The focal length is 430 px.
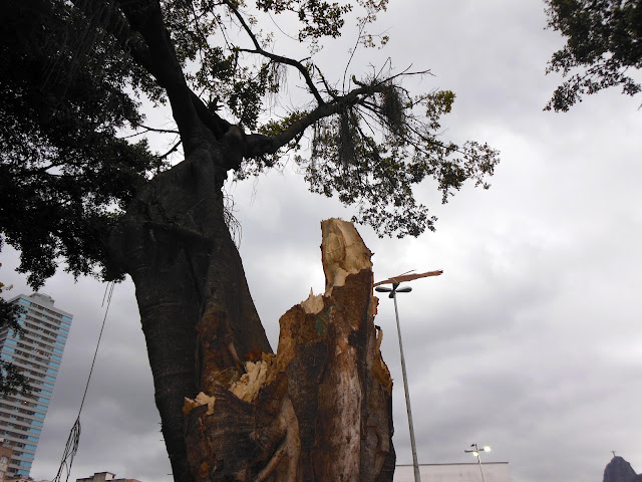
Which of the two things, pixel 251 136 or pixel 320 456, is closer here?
pixel 320 456

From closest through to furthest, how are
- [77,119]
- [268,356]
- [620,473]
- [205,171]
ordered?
[268,356], [205,171], [77,119], [620,473]

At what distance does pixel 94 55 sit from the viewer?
10.8ft

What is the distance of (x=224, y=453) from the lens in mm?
2350

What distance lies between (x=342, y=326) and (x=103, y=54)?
8.10ft

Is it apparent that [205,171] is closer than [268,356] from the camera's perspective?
No

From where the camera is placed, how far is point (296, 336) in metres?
2.67

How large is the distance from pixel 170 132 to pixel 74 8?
3.31m

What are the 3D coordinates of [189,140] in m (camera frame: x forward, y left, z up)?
(4.60, 1.41, 1.08)

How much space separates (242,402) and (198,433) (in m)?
0.28

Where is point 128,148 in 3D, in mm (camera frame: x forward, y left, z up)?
(7785, 3469, 1676)

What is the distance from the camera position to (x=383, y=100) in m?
6.38

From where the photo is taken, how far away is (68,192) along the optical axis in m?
7.25

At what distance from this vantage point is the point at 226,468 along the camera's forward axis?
2.32 m

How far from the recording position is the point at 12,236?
6.96 meters

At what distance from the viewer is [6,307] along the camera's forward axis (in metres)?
7.76

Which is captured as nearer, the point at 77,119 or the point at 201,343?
the point at 201,343

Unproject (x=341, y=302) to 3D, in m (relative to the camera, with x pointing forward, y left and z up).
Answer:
(2.67, -0.13, -0.38)

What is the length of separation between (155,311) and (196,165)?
1.56 metres

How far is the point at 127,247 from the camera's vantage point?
3.48 metres

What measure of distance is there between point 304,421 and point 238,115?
20.4 feet

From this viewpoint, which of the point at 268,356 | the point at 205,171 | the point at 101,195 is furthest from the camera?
the point at 101,195

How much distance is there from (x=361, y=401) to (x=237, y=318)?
135 centimetres
